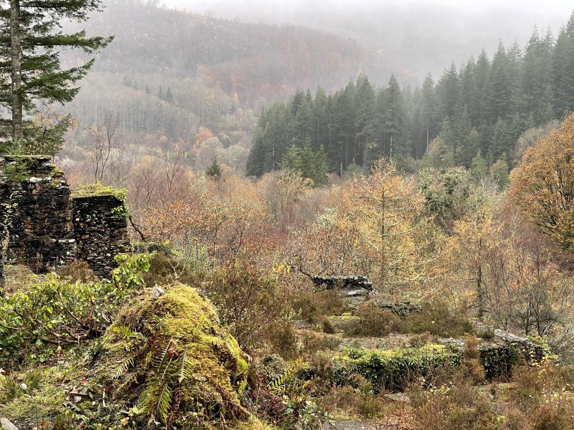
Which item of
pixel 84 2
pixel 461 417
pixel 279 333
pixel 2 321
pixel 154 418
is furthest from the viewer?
pixel 84 2

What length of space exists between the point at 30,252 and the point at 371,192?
1469 centimetres

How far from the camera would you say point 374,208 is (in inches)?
744

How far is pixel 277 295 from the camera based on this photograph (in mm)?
8484

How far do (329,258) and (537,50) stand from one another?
62.0 metres

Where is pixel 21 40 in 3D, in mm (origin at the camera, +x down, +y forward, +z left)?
(-5516, 11469, 8385)

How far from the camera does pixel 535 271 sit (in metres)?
13.9

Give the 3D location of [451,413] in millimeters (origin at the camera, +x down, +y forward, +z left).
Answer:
(2651, 4844, -2195)

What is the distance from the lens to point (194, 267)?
12.6 metres

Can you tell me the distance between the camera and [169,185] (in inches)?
1141

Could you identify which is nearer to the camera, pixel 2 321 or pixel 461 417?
pixel 2 321

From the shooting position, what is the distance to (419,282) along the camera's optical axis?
18641 millimetres

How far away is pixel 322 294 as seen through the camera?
11461mm

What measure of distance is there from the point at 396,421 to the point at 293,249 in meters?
13.2

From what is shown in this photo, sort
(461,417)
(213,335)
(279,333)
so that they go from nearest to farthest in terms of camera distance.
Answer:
1. (213,335)
2. (461,417)
3. (279,333)

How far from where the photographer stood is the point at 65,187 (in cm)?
913

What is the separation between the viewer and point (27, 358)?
3373 millimetres

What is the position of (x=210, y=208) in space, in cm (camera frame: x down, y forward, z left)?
(-36, 2002, 422)

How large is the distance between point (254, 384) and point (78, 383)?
1.23 m

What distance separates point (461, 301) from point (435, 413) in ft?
39.8

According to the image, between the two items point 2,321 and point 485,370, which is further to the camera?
point 485,370

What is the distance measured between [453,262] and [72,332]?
72.9ft

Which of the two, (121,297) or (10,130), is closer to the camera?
(121,297)
